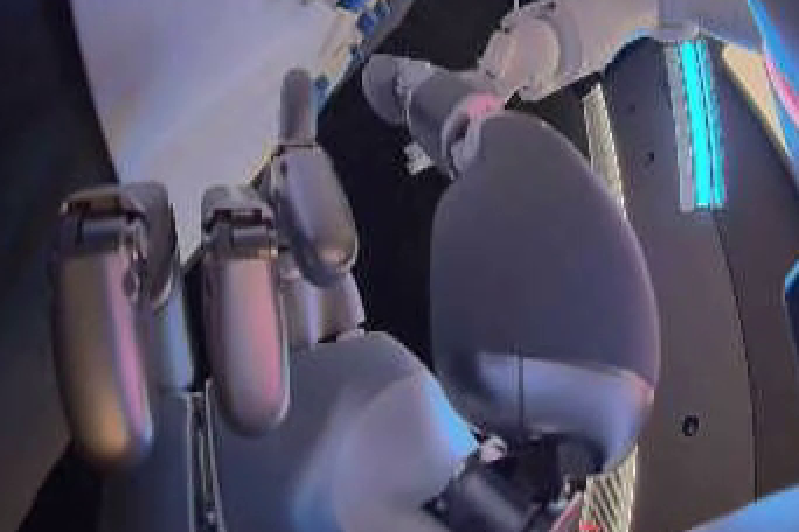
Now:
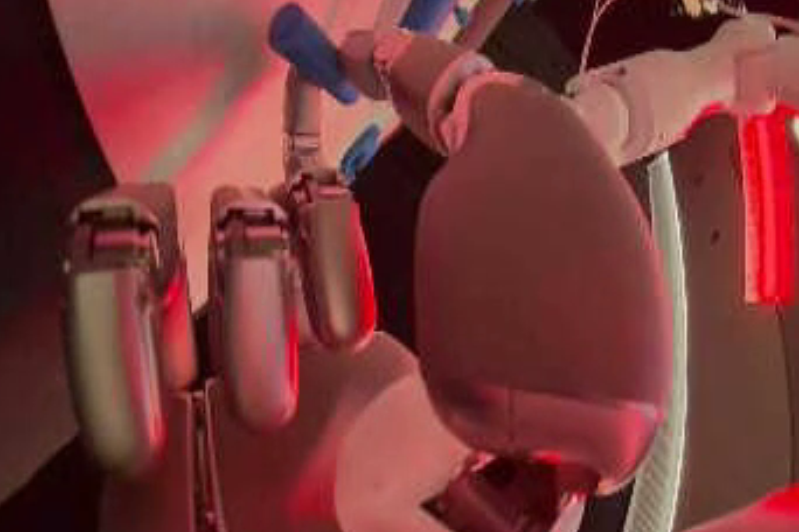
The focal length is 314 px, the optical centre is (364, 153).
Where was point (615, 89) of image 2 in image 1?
[546, 23]
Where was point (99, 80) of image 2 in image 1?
[99, 31]
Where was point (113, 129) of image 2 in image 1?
[107, 82]
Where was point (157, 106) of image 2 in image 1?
[145, 56]
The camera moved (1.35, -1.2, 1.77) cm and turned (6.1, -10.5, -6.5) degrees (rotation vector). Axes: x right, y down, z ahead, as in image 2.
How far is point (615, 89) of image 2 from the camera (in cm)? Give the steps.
Same point in image 1: (546, 23)
Lens distortion: too large to triangulate
Depth by eye ≈ 33.0 cm
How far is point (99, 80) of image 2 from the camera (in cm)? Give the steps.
Same point in image 1: (99, 31)
Lens distortion: too large to triangulate
Depth by eye ≈ 6.8 cm
